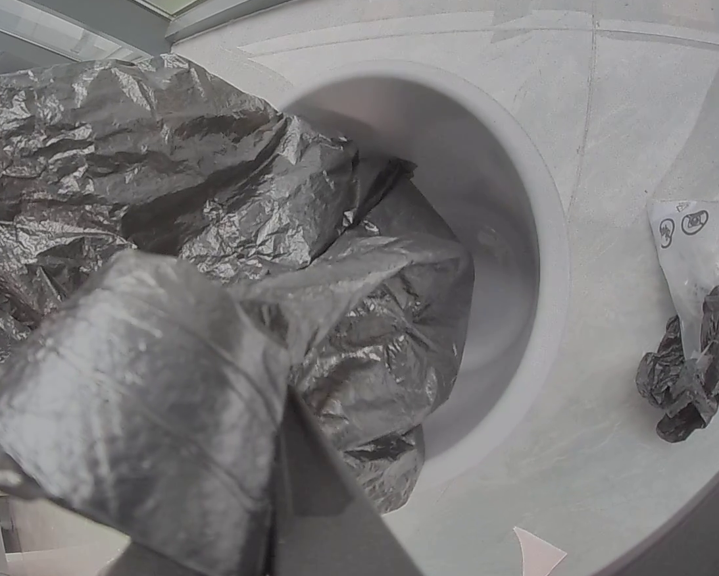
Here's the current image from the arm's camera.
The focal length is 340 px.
Q: What's the z-distance of the point at (441,89) from the camera? (Unit: cm)
A: 14.1 cm
Q: How far does the point at (345,103) lie from the point of view of this shot? (Unit: cm)
A: 18.7 cm
Q: Could you figure out which of the point at (541,324) and the point at (537,87) is farther away?
A: The point at (537,87)
Q: How much distance separates the camera from the point at (552,260)? (Unit: cm)
A: 12.1 cm
Q: Which lies at a shorter distance from the camera: the point at (281,23) or the point at (366,13)?
A: The point at (366,13)
